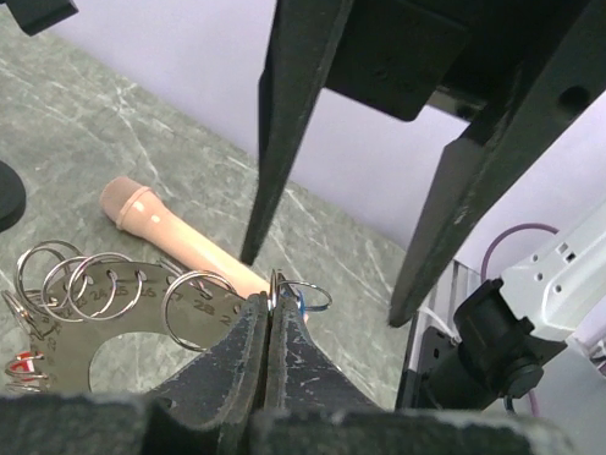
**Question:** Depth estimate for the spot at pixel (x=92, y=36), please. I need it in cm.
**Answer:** 79.5 centimetres

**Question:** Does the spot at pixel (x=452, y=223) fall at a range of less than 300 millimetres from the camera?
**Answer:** yep

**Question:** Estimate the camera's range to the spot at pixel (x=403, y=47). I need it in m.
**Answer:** 0.167 metres

